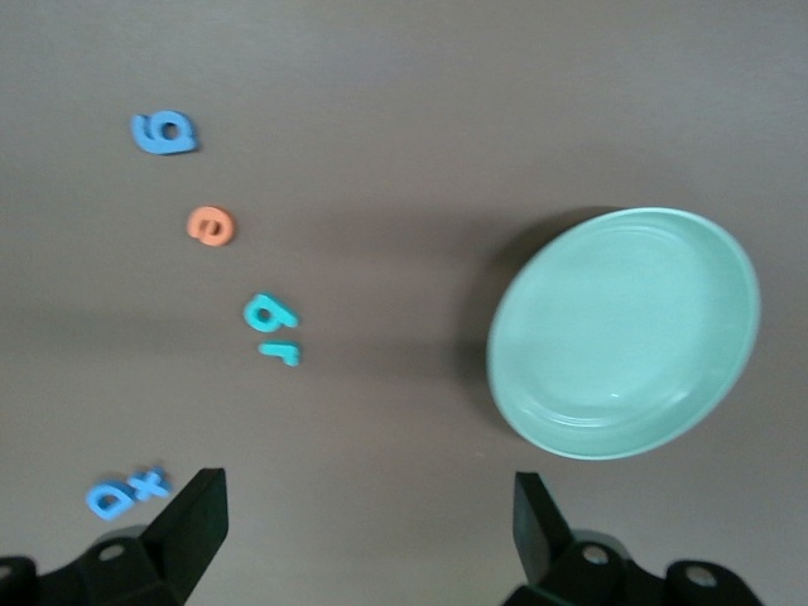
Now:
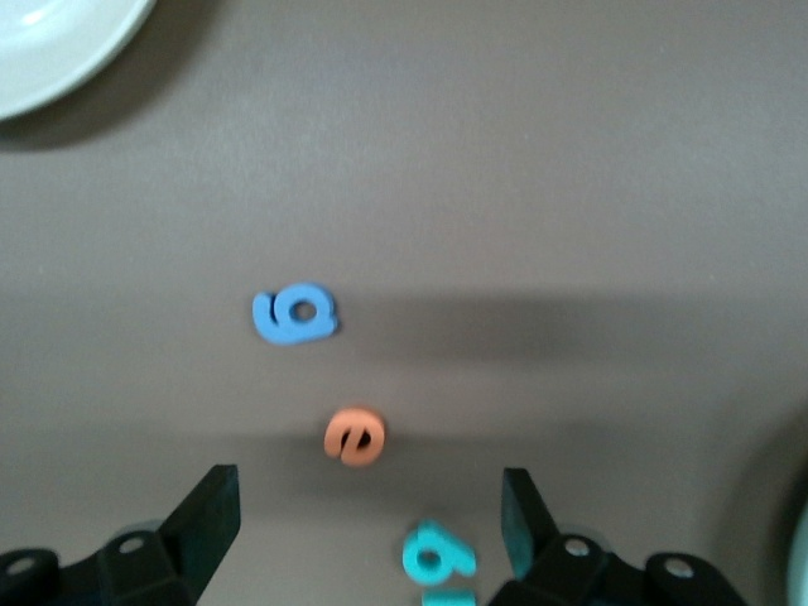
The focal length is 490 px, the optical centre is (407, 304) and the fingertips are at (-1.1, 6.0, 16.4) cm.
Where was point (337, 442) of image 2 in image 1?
[196, 228]
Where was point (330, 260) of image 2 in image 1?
[190, 95]
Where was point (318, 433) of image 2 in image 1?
[181, 220]
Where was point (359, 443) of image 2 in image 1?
[214, 231]
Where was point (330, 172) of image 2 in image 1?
[188, 26]
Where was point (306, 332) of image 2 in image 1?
[171, 146]
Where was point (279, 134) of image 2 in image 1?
out of view
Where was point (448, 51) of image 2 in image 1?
out of view
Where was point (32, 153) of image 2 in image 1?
out of view
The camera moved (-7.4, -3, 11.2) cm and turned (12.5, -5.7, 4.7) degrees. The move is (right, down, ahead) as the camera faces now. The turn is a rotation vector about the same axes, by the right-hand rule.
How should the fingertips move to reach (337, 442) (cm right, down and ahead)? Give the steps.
In image 1: (196, 228)
Lens distortion: small
Without the rotation = (196, 228) rotated by (-12.5, 5.7, -4.7) degrees = (252, 351)
Disparity in y = 351 - 442 = -91 px
Pixels from centre = 351 - 304 = 47 px
Depth = (focal length * move down - pixels from centre * move ahead) / disparity = (490 * (-3) - 47 * 11.2) / (-91) = (-1470 - 526.4) / (-91) = -1996.4 / (-91) = 21.9 cm
Right of the camera = (x - centre x) * depth / focal length = (337 - 407) * 21.9 / 490 = -3.1 cm
Down from the camera = (y - centre y) * depth / focal length = (442 - 304) * 21.9 / 490 = 6.2 cm
Offset = (right, down, depth) - fingertips = (-3.1, 6.2, 21.9) - (-1.1, 6.0, 16.4) = (-2.0, 0.2, 5.5) cm
Between the fingers? no
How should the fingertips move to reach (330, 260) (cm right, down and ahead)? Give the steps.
In image 1: (190, 95)
Lens distortion: small
Without the rotation = (190, 95) rotated by (-12.5, 5.7, -4.7) degrees = (247, 232)
Disparity in x = 247 - 330 = -83 px
Pixels from centre = 247 - 407 = -160 px
Depth = (focal length * move right - pixels from centre * move ahead) / disparity = (490 * (-7.4) - (-160) * 11.2) / (-83) = (-3626 - (-1792)) / (-83) = -1834 / (-83) = 22.1 cm
Right of the camera = (x - centre x) * depth / focal length = (330 - 407) * 22.1 / 490 = -3.5 cm
Down from the camera = (y - centre y) * depth / focal length = (260 - 304) * 22.1 / 490 = -2.0 cm
Offset = (right, down, depth) - fingertips = (-3.5, -2.0, 22.1) - (-1.1, 6.0, 16.4) = (-2.4, -8.0, 5.7) cm
Between the fingers? no
